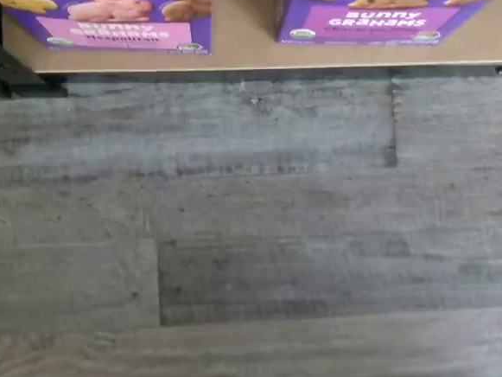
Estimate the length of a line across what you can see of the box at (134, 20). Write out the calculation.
Actual span ≈ 13.6 cm
Edge pixels: (17, 20), (211, 20)
Apparent span = 211 − 17 = 194 px
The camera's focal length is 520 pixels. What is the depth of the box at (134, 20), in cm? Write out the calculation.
Distance from the camera = focal length × actual span ÷ apparent span = 520 × 13.6 ÷ 194 = 36.5 cm
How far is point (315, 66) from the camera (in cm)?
45.4
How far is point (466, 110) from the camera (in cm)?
52.1
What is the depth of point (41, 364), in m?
0.505
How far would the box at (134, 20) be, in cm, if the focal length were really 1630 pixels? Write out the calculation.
Distance from the camera = focal length × actual span ÷ apparent span = 1630 × 13.6 ÷ 194 = 114.3 cm
